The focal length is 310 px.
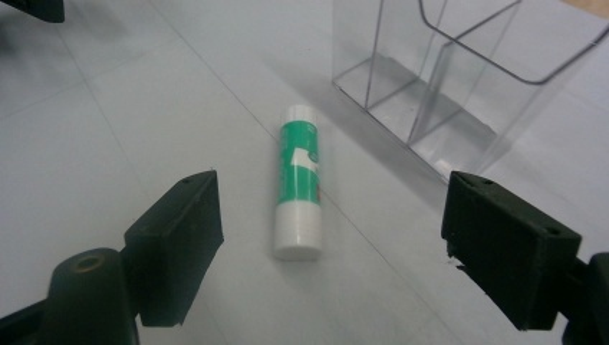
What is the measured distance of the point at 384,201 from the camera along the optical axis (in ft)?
0.630

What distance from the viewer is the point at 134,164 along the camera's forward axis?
21.7 centimetres

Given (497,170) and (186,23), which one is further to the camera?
(186,23)

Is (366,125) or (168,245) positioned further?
(366,125)

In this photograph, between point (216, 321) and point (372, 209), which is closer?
point (216, 321)

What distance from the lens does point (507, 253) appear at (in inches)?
2.89

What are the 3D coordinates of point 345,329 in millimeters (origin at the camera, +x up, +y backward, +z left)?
(-80, -157, -21)

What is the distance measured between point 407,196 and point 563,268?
12.9 centimetres

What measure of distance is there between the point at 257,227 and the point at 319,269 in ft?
0.146

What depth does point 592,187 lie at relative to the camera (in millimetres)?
190

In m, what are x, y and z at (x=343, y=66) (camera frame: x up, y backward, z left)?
(0.075, -0.222, -0.028)

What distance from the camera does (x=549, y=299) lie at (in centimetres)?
6.7

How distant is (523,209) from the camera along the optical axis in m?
0.073

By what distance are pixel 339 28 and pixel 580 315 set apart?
0.611ft

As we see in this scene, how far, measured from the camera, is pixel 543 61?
16.5cm

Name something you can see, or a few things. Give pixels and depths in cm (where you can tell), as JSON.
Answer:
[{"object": "white table", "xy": [108, 130], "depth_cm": 23.5}, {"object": "clear plastic organizer", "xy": [461, 79]}, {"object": "glue stick", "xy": [300, 181], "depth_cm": 17.3}]

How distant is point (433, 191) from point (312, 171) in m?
0.078

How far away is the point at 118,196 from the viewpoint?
0.204 meters
